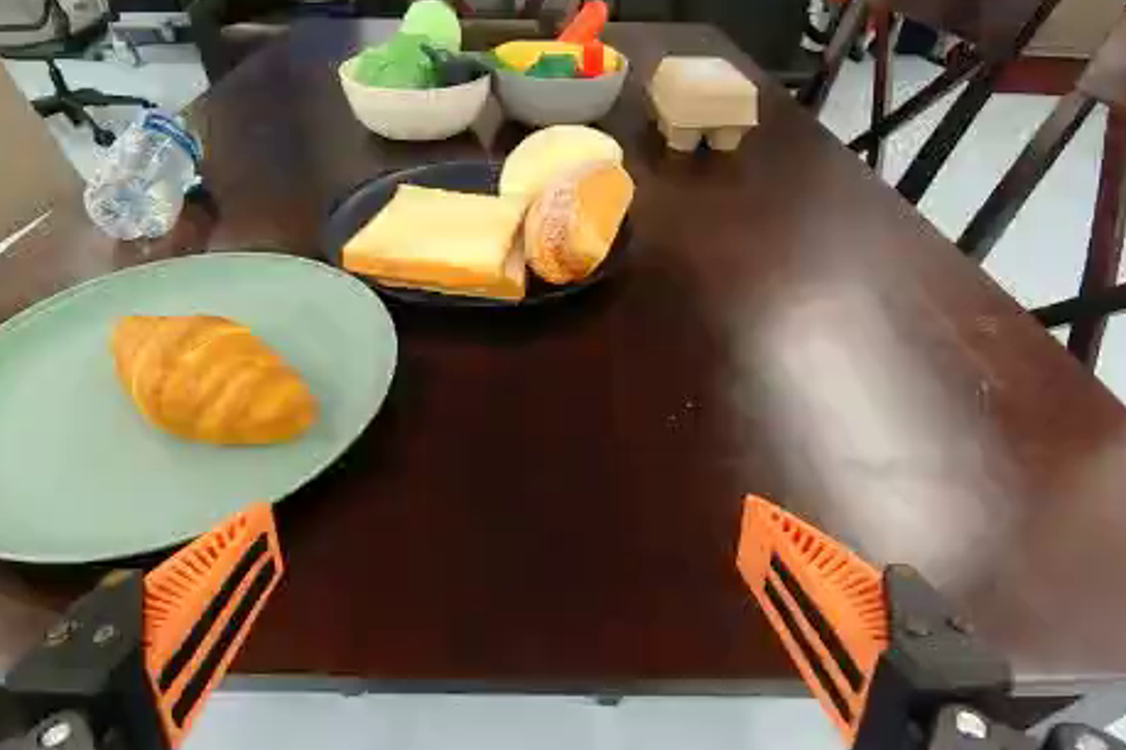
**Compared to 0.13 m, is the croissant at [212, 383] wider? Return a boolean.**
False

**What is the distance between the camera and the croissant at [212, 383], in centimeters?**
I'd say 29.7 cm.

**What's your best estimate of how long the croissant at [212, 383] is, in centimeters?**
around 9.7 cm

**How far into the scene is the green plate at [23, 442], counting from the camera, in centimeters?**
Looks like 30.5 cm.

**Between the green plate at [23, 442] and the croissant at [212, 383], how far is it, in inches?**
Best guess: 4.3 in.

